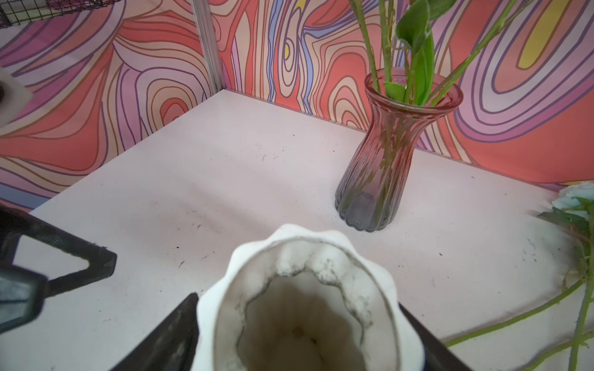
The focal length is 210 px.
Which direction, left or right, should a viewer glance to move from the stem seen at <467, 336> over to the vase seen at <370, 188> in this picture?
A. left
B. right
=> A.
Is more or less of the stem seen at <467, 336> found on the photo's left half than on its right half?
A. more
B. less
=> B.
